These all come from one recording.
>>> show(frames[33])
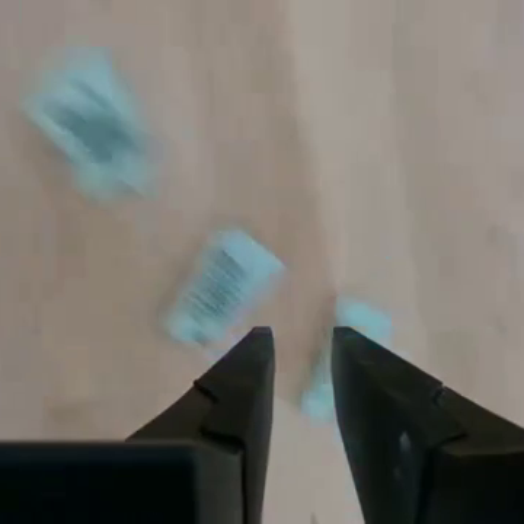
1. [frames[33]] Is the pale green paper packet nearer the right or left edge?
left
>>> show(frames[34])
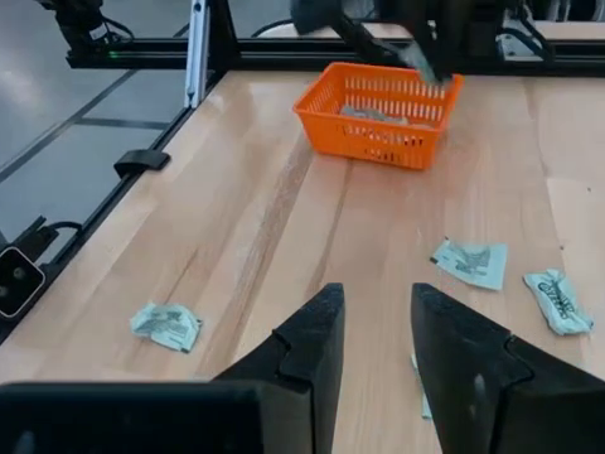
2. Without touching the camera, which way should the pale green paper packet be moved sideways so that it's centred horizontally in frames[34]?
left
